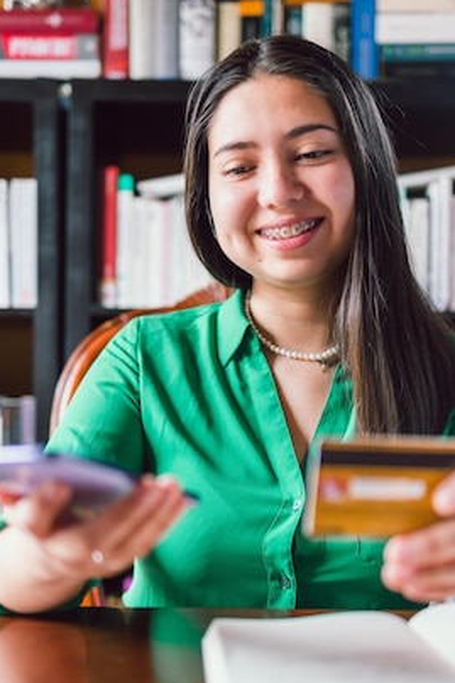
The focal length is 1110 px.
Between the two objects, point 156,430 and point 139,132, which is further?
point 139,132

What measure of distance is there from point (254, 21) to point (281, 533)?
1.60 meters

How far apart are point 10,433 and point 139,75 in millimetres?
823

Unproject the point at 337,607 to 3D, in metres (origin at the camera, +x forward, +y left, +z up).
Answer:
(1.18, -0.12, -0.28)

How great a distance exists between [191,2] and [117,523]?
188cm

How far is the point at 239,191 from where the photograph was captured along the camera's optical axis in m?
1.33

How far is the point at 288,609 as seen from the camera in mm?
1114

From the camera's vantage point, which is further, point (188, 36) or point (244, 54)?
point (188, 36)

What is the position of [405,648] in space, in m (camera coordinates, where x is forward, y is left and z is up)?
(0.75, -0.12, -0.21)

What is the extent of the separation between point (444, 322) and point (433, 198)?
106 centimetres

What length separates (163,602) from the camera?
1.19 m

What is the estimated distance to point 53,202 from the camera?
238 cm

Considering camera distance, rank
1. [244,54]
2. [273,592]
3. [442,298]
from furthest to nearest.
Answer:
[442,298] > [244,54] > [273,592]

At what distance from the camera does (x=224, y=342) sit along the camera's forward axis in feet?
4.49

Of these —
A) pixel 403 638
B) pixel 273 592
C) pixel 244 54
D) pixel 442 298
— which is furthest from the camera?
pixel 442 298

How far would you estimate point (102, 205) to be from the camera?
2.41 metres

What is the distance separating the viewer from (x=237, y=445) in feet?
4.14

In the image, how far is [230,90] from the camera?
137cm

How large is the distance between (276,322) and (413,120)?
3.89 feet

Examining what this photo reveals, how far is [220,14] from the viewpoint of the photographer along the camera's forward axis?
2.48 metres

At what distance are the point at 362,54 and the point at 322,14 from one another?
0.44 ft

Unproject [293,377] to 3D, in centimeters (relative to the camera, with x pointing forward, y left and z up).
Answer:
(136, -8, -4)

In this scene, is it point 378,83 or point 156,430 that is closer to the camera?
point 156,430
